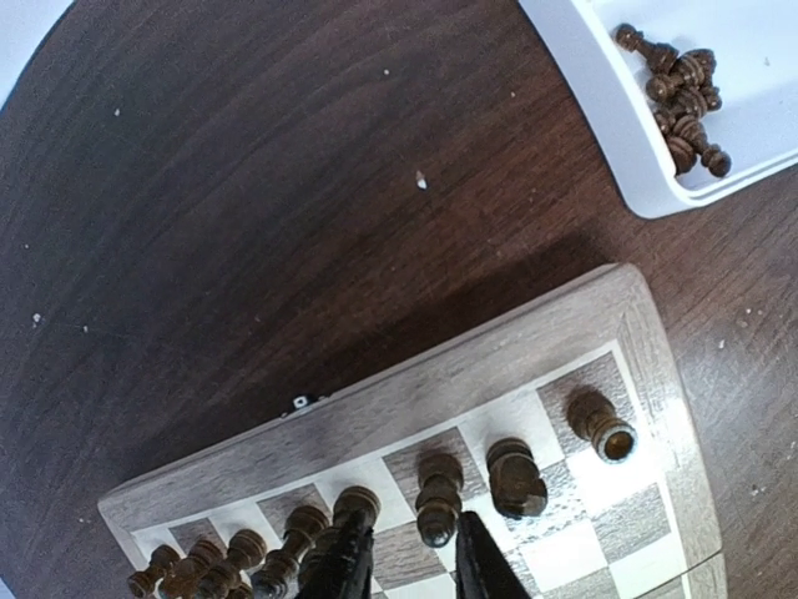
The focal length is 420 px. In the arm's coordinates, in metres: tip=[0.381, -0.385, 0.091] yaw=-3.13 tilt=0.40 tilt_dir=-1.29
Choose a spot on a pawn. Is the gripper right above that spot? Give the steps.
Pawn: pixel (439, 506)
Spot straight below the gripper: (432, 454)
Gap right in the picture ~ 0.005 m
Gap up in the picture ~ -0.005 m
Picture right, in the arm's axes = (cos(yaw), sin(yaw)) = (cos(-3.13), sin(-3.13)) = (-1.000, -0.012)
Picture up, in the arm's axes = (-sin(yaw), cos(yaw)) = (0.012, -1.000)
Move = gap right * picture right + gap up * picture up = 0.005 * (-1.000, -0.012) + (-0.005) * (0.012, -1.000) = (-0.005, 0.005) m
Goal = tip + move = (0.381, -0.385) + (-0.005, 0.005) = (0.376, -0.380) m
Distance to move = sqrt((-0.005)**2 + 0.005**2) = 0.007 m
Lined up (within 0.02 m)? 0.007 < 0.02, so yes
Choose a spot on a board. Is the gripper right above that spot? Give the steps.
Board: pixel (627, 529)
Spot straight below the gripper: (432, 454)
Gap right in the picture ~ 0.082 m
Gap up in the picture ~ -0.037 m
Picture right, in the arm's axes = (cos(yaw), sin(yaw)) = (cos(-3.13), sin(-3.13)) = (-1.000, -0.012)
Picture up, in the arm's axes = (-sin(yaw), cos(yaw)) = (0.012, -1.000)
Move = gap right * picture right + gap up * picture up = 0.082 * (-1.000, -0.012) + (-0.037) * (0.012, -1.000) = (-0.082, 0.036) m
Goal = tip + move = (0.381, -0.385) + (-0.082, 0.036) = (0.299, -0.349) m
Distance to move = sqrt((-0.082)**2 + 0.036**2) = 0.090 m
Lined up (within 0.02 m)? 0.090 >= 0.02, so no
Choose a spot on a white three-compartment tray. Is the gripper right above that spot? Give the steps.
White three-compartment tray: pixel (757, 142)
Spot straight below the gripper: (432, 454)
Gap right in the picture ~ 0.154 m
Gap up in the picture ~ 0.131 m
Picture right, in the arm's axes = (cos(yaw), sin(yaw)) = (cos(-3.13), sin(-3.13)) = (-1.000, -0.012)
Picture up, in the arm's axes = (-sin(yaw), cos(yaw)) = (0.012, -1.000)
Move = gap right * picture right + gap up * picture up = 0.154 * (-1.000, -0.012) + 0.131 * (0.012, -1.000) = (-0.152, -0.133) m
Goal = tip + move = (0.381, -0.385) + (-0.152, -0.133) = (0.229, -0.518) m
Distance to move = sqrt((-0.152)**2 + (-0.133)**2) = 0.202 m
Lined up (within 0.02 m)? 0.202 >= 0.02, so no
